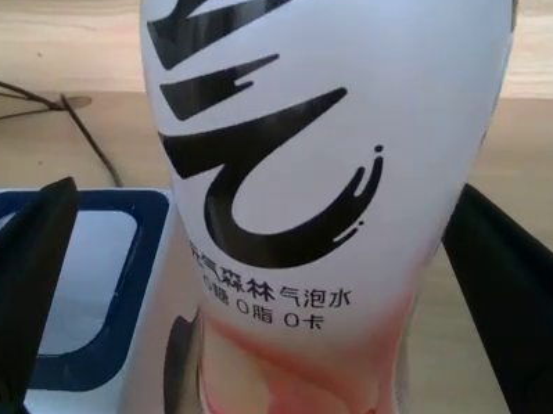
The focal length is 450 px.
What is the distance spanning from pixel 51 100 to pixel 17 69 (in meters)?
0.099

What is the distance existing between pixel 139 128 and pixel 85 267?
0.308 meters

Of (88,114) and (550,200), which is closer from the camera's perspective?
(550,200)

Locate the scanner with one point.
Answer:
[58,305]

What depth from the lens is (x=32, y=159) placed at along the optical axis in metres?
0.377

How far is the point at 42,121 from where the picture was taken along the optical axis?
448 mm

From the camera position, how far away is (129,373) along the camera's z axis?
0.391 ft

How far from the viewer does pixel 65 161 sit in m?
0.375

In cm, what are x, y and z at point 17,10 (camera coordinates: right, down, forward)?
(-31.0, -23.7, 50.8)

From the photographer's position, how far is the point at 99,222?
0.536 ft

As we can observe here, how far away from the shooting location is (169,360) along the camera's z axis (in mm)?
155

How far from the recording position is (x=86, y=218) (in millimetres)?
165

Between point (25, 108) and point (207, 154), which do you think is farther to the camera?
point (25, 108)

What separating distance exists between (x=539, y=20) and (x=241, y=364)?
1.495 feet

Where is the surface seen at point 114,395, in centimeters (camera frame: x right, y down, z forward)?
(-4.2, 4.9, 11.3)

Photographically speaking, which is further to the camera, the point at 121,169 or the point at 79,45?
the point at 79,45

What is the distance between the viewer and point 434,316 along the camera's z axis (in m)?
0.229
